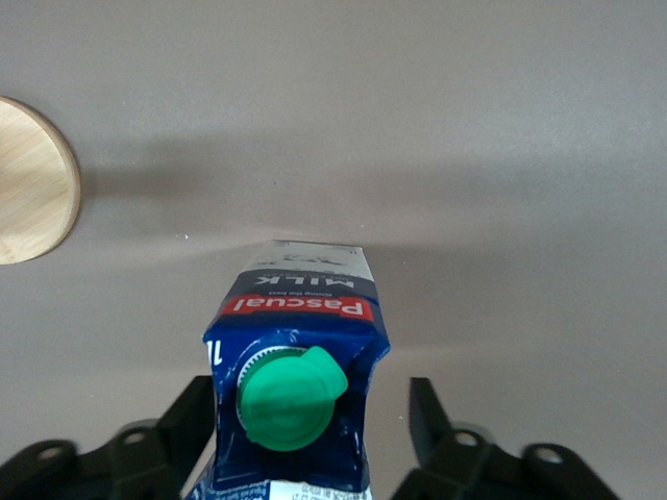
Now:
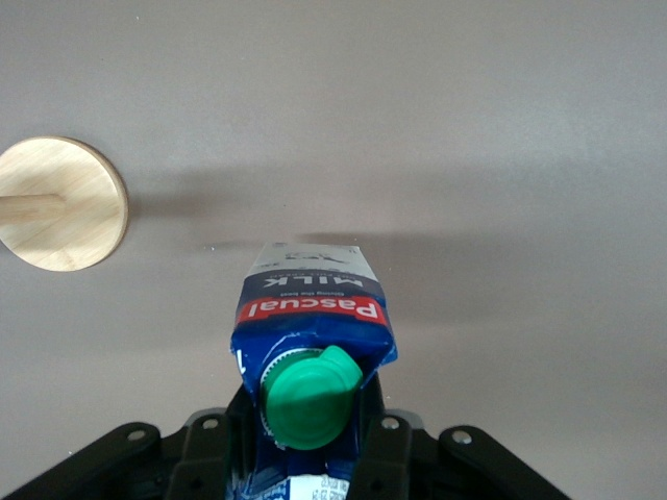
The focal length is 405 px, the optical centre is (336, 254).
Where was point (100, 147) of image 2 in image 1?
[43, 108]
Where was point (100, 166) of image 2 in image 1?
[42, 131]
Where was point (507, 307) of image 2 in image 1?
[545, 311]
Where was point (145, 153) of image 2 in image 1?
[101, 117]
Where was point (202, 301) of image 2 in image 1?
[174, 302]
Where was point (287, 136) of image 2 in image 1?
[278, 97]
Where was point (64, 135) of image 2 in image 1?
out of view
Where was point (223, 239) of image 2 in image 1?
[199, 225]
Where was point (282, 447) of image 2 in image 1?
moved
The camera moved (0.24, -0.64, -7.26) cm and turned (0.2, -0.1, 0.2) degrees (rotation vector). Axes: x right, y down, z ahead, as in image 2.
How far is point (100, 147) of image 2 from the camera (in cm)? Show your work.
Match in image 1: (43, 108)
Lens distortion: small
Corrected for the turn = (43, 108) rotated by (-0.2, 0.1, -0.2) degrees = (44, 111)
Shift in x = 44 - 100 = -56 px
Pixels from centre = 44 - 336 = -292 px
Depth = (focal length * move right - pixels from centre * move ahead) / shift = (405 * 0.24 - (-292) * (-7.26)) / (-56) = (97.2 - 2119.92) / (-56) = -2022.72 / (-56) = 36.1 cm
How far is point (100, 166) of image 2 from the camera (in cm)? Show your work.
Match in image 1: (42, 131)
Lens distortion: small
Corrected for the turn = (42, 131) rotated by (-0.2, 0.1, -0.2) degrees = (43, 134)
Shift in x = 43 - 100 = -57 px
Pixels from centre = 43 - 336 = -293 px
Depth = (focal length * move right - pixels from centre * move ahead) / shift = (405 * 0.24 - (-293) * (-7.26)) / (-57) = (97.2 - 2127.18) / (-57) = -2029.98 / (-57) = 35.6 cm
